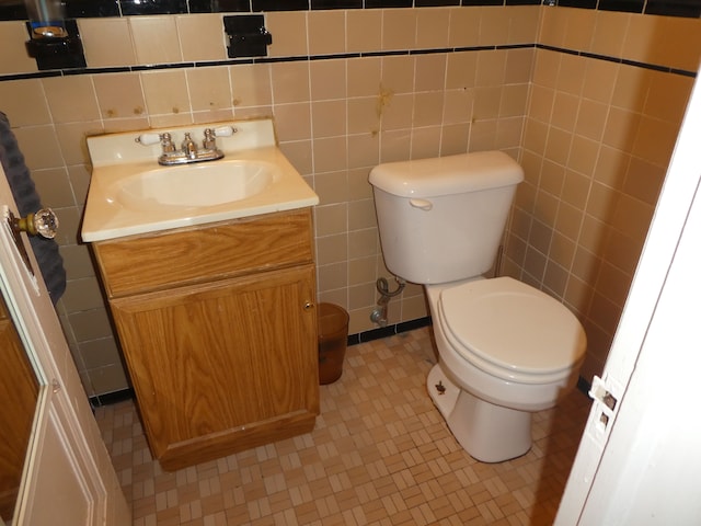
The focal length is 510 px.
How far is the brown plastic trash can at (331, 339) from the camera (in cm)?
179.9
